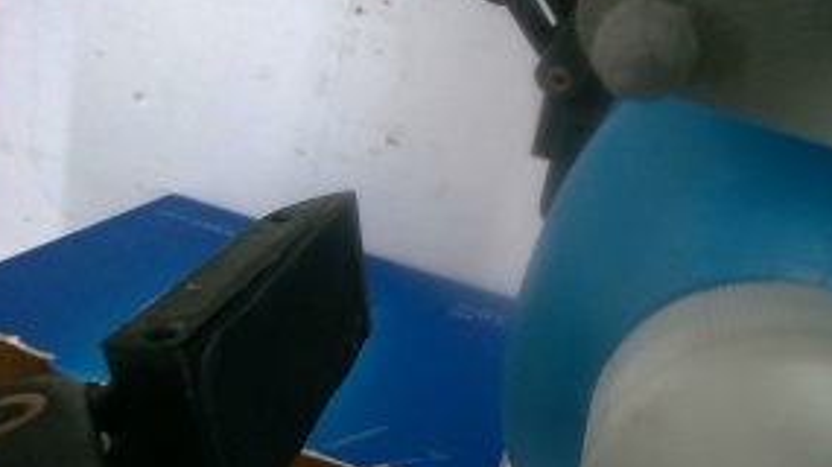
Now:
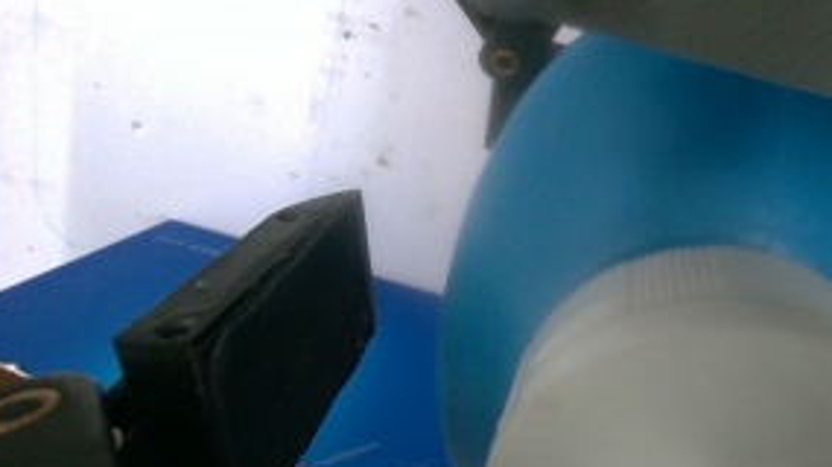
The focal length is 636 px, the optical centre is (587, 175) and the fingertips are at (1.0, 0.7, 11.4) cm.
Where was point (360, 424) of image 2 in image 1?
[367, 407]
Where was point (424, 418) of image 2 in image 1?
[432, 402]
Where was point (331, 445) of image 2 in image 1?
[339, 427]
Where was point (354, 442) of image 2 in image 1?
[363, 424]
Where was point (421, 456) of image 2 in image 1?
[431, 441]
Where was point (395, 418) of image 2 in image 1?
[403, 402]
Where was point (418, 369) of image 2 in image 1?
[425, 352]
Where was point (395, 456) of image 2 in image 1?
[404, 440]
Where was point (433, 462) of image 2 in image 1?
[443, 448]
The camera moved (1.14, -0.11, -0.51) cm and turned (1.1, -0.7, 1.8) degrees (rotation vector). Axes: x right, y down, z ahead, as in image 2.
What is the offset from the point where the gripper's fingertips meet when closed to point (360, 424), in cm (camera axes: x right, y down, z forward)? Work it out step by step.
In image 1: (367, 407)
Lens distortion: small
Corrected for the turn = (367, 407) rotated by (-1.1, 0.7, -1.8) degrees = (382, 427)
Parallax in x = 382 − 360 = 22 px
Pixels from centre = 382 − 587 = -205 px
Depth = (focal length × move right − pixels from centre × move ahead) ÷ parallax = (636 × 1.14 − (-205) × (-0.51)) ÷ 22 = (725.04 − 104.55) ÷ 22 = 620.49 ÷ 22 = 28.2 cm
Right of the camera = (x − centre x) × depth ÷ focal length = (360 − 587) × 28.2 ÷ 636 = -10.1 cm
Down from the camera = (y − centre y) × depth ÷ focal length = (424 − 175) × 28.2 ÷ 636 = 11.0 cm
Offset = (right, down, depth) − fingertips = (-10.1, 11.0, 28.2) − (1.0, 0.7, 11.4) = (-11.1, 10.3, 16.8) cm
Is that point where the fingertips would close? no
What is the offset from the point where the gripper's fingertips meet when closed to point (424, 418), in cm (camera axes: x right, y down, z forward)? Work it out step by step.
In image 1: (432, 402)
Lens distortion: small
Corrected for the turn = (432, 402) rotated by (-1.1, 0.7, -1.8) degrees = (447, 420)
Parallax in x = 447 − 424 = 23 px
Pixels from centre = 447 − 587 = -140 px
Depth = (focal length × move right − pixels from centre × move ahead) ÷ parallax = (636 × 1.14 − (-140) × (-0.51)) ÷ 23 = (725.04 − 71.4) ÷ 23 = 653.64 ÷ 23 = 28.4 cm
Right of the camera = (x − centre x) × depth ÷ focal length = (424 − 587) × 28.4 ÷ 636 = -7.3 cm
Down from the camera = (y − centre y) × depth ÷ focal length = (418 − 175) × 28.4 ÷ 636 = 10.9 cm
Offset = (right, down, depth) − fingertips = (-7.3, 10.9, 28.4) − (1.0, 0.7, 11.4) = (-8.3, 10.2, 17.0) cm
Is that point where the fingertips would close? no
